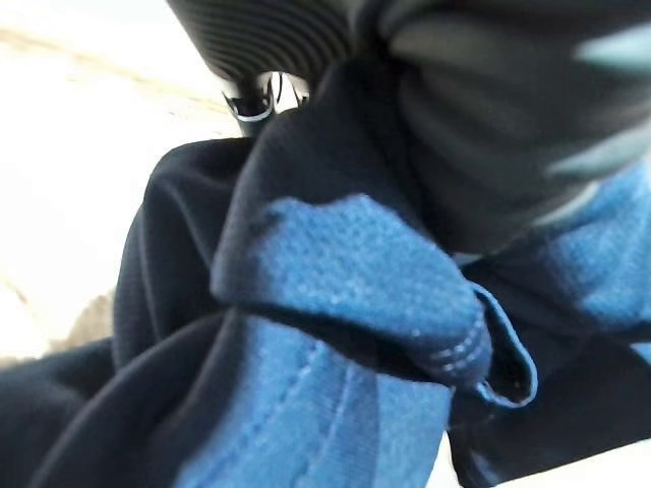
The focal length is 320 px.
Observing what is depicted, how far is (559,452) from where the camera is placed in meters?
0.112

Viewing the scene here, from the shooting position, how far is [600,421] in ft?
0.376

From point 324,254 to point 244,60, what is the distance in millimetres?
58

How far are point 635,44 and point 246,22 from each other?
6.8 cm

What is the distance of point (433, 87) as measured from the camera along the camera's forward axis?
61 mm

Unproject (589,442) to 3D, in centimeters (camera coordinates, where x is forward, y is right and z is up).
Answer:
(11.1, 8.9, -6.4)

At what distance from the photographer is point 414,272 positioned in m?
0.059

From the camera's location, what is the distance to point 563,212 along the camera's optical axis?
0.072 meters

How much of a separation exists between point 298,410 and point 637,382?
0.432 ft

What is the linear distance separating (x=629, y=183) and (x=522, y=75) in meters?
0.044

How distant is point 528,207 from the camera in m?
0.071

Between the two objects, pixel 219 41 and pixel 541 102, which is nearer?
pixel 541 102

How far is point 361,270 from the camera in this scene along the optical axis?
6.0cm

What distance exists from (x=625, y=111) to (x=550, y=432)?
0.363ft

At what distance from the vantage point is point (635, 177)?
7.3 centimetres

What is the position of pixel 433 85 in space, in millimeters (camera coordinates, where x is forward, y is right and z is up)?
(61, 19, 33)

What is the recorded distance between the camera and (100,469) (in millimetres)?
55

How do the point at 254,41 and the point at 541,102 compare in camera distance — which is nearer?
the point at 541,102

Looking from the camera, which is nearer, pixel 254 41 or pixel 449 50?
pixel 449 50

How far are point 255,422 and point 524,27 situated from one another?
0.246 feet

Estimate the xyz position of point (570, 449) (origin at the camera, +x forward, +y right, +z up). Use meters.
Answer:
(0.111, 0.082, -0.066)
